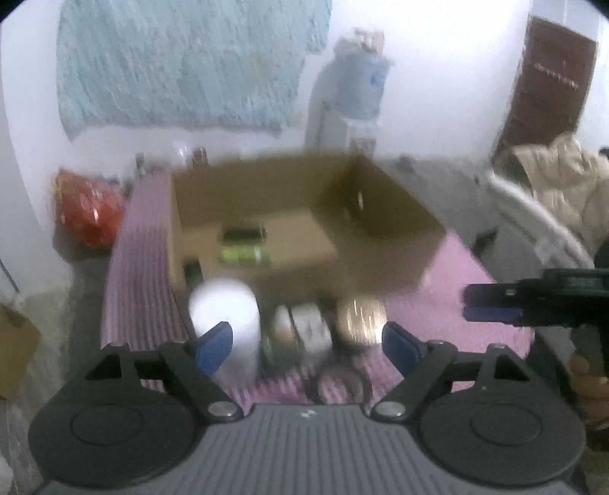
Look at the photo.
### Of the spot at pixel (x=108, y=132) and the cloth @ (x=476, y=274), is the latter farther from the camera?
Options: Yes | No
No

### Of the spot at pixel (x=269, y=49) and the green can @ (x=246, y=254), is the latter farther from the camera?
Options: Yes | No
No

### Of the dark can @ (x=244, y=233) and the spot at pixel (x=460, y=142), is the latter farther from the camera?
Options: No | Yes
Yes

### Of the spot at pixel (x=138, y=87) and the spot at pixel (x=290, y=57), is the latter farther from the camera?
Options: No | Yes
Yes

